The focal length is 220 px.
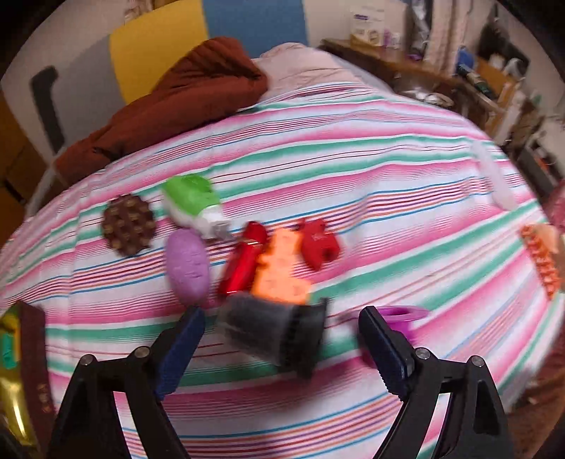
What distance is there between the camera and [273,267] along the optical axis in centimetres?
16.4

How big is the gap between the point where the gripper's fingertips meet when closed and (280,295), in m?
0.024

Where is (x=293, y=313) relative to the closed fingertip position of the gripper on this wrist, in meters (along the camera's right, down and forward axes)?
(0.006, 0.002, -0.009)

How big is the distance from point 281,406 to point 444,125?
0.519 m

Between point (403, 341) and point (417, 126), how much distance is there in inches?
14.99

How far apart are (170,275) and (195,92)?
11.20 inches

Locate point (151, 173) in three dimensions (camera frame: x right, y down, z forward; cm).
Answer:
(-18.4, -10.3, 25.6)

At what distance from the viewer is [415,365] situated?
0.205 ft

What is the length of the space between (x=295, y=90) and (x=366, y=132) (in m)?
0.194

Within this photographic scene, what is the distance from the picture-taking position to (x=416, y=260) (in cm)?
17.6

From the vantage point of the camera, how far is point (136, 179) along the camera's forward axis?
253 millimetres

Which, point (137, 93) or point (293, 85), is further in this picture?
point (137, 93)

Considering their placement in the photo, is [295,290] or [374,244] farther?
[374,244]

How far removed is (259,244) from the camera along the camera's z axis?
172 millimetres

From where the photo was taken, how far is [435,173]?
0.231 meters

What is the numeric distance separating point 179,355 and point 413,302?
0.580 feet

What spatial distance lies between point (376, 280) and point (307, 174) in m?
0.135

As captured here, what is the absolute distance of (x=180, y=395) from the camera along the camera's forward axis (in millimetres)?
129

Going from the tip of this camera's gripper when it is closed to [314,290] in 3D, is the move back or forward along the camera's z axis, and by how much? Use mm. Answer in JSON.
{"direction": "forward", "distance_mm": 43}

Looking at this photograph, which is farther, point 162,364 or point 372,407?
point 372,407

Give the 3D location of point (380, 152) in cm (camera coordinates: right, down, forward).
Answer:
(13.2, -12.6, 24.9)

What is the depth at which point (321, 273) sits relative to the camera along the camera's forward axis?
17.9 cm

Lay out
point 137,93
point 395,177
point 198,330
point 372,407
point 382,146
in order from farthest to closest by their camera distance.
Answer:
1. point 137,93
2. point 382,146
3. point 395,177
4. point 372,407
5. point 198,330

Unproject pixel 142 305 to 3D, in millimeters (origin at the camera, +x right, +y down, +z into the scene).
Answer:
(-129, 55, 167)

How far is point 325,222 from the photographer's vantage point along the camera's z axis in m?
0.188

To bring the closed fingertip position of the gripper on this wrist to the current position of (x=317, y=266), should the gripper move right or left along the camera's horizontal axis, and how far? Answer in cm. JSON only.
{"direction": "right", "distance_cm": 2.9}

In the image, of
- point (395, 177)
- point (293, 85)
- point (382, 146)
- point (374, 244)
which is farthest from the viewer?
point (293, 85)
